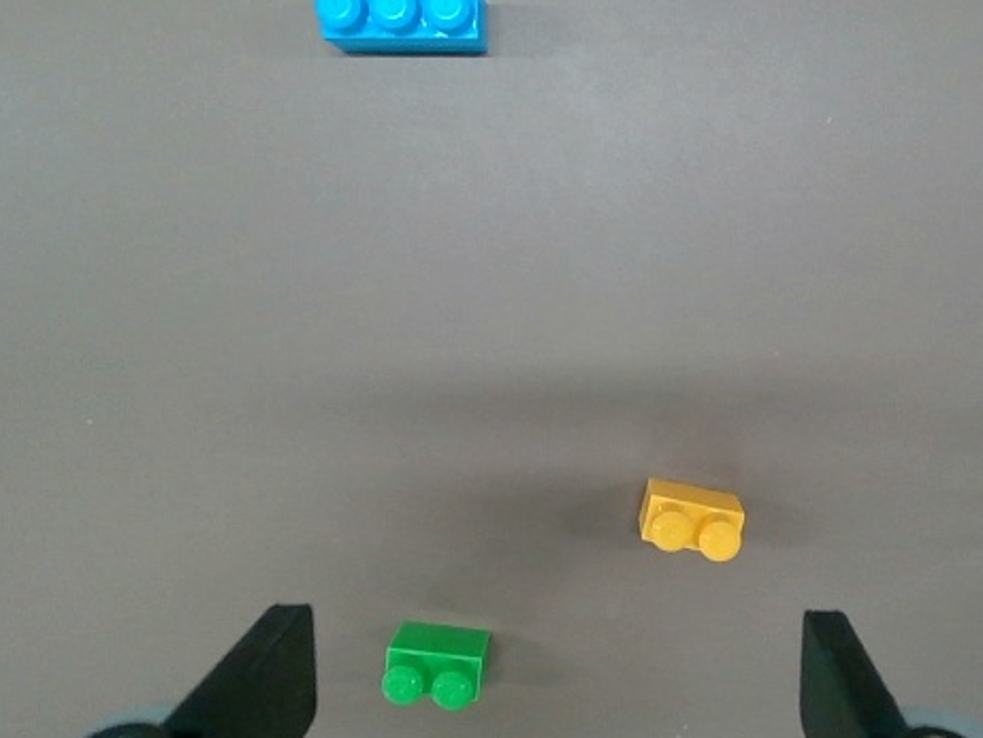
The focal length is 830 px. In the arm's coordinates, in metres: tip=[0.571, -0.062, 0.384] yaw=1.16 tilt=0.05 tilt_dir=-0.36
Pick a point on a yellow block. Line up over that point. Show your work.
Yellow block: at (694, 521)
Where the gripper would land: (597, 325)
Gap right in the picture ≈ 0.059 m
Gap up in the picture ≈ -0.120 m
Picture right, in the arm's axes = (cos(yaw), sin(yaw)) = (cos(1.16), sin(1.16)) = (0.399, 0.917)
Picture up, in the arm's axes = (-sin(yaw), cos(yaw)) = (-0.917, 0.399)
Move = gap right × picture right + gap up × picture up = 0.059 × (0.399, 0.917) + (-0.120) × (-0.917, 0.399) = (0.134, 0.006) m
Goal = tip + move = (0.571, -0.062) + (0.134, 0.006) = (0.705, -0.056) m
Length of the move = √(0.134² + 0.006²) = 0.134 m
Lined up before moving (within 0.02 m)? 0.134 ≥ 0.02, so no
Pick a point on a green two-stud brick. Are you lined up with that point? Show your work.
Green two-stud brick: at (436, 666)
Where the gripper would land: (597, 325)
Gap right in the picture ≈ -0.109 m
Gap up in the picture ≈ -0.212 m
Picture right, in the arm's axes = (cos(yaw), sin(yaw)) = (cos(1.16), sin(1.16)) = (0.399, 0.917)
Picture up, in the arm's axes = (-sin(yaw), cos(yaw)) = (-0.917, 0.399)
Move = gap right × picture right + gap up × picture up = -0.109 × (0.399, 0.917) + (-0.212) × (-0.917, 0.399) = (0.151, -0.185) m
Goal = tip + move = (0.571, -0.062) + (0.151, -0.185) = (0.722, -0.247) m
Length of the move = √(0.151² + (-0.185)²) = 0.239 m
Lined up (within 0.02 m)? 0.239 ≥ 0.02, so no
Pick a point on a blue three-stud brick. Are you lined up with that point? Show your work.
Blue three-stud brick: at (399, 15)
Where the gripper would land: (597, 325)
Gap right in the picture ≈ -0.108 m
Gap up in the picture ≈ 0.191 m
Picture right, in the arm's axes = (cos(yaw), sin(yaw)) = (cos(1.16), sin(1.16)) = (0.399, 0.917)
Picture up, in the arm's axes = (-sin(yaw), cos(yaw)) = (-0.917, 0.399)
Move = gap right × picture right + gap up × picture up = -0.108 × (0.399, 0.917) + 0.191 × (-0.917, 0.399) = (-0.218, -0.023) m
Goal = tip + move = (0.571, -0.062) + (-0.218, -0.023) = (0.353, -0.085) m
Length of the move = √((-0.218)² + (-0.023)²) = 0.219 m
Lined up (within 0.02 m)? 0.219 ≥ 0.02, so no
